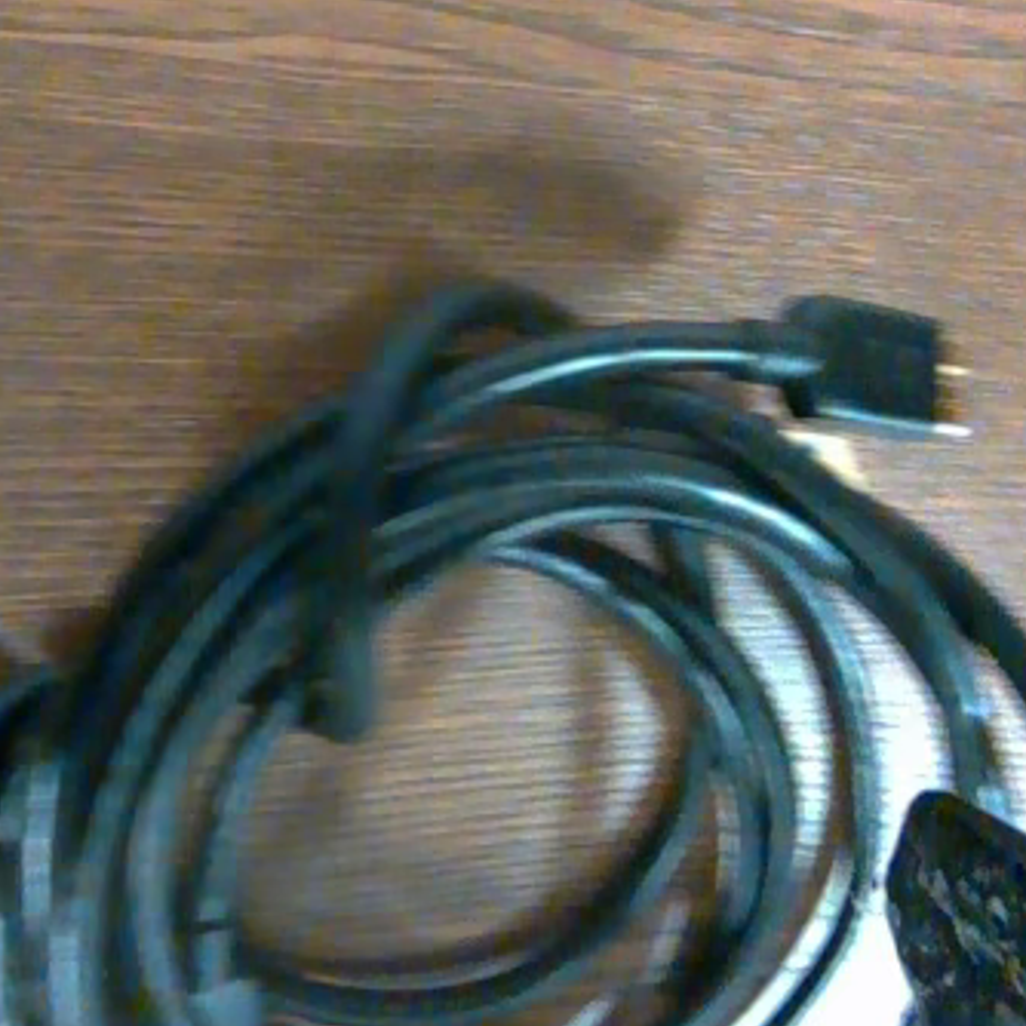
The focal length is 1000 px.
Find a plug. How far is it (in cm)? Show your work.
Position in the image: (880, 388)
Opposite edges: (877, 305), (877, 428)
Span in pixels = 428 - 305 = 123 px
Physical span ≈ 1.5 cm
Depth = focal length × physical span / span in pixels = 1000 × 1.5 / 123 = 12.2 cm
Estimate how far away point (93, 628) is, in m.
0.139
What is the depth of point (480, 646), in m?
0.153
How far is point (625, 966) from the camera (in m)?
0.166
